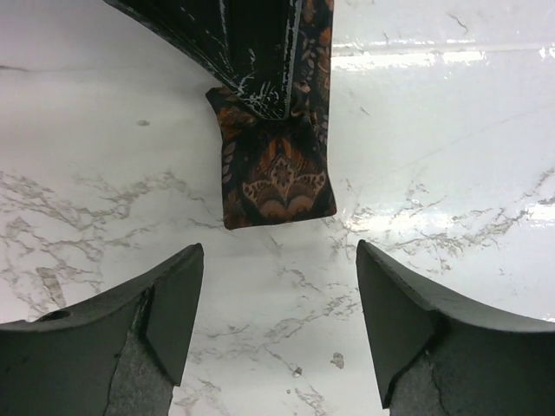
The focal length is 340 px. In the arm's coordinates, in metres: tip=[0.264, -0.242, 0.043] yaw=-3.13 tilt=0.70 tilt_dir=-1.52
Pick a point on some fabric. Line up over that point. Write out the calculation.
Fabric: at (274, 159)
Spot straight below the gripper: (281, 232)
Offset right in the image: about -0.002 m
Offset up in the image: about 0.040 m
Image right, in the arm's axes = (cos(yaw), sin(yaw)) = (cos(-3.13), sin(-3.13)) = (-1.000, -0.012)
Image up, in the arm's axes = (-sin(yaw), cos(yaw)) = (0.012, -1.000)
Move = offset right * image right + offset up * image up = -0.002 * (-1.000, -0.012) + 0.040 * (0.012, -1.000) = (0.002, -0.040) m
Target = tip + move = (0.264, -0.242) + (0.002, -0.040) = (0.266, -0.282) m
Distance to move = sqrt(0.002^2 + (-0.040)^2) = 0.040 m
Lined up already (within 0.02 m)? 0.040 >= 0.02, so no
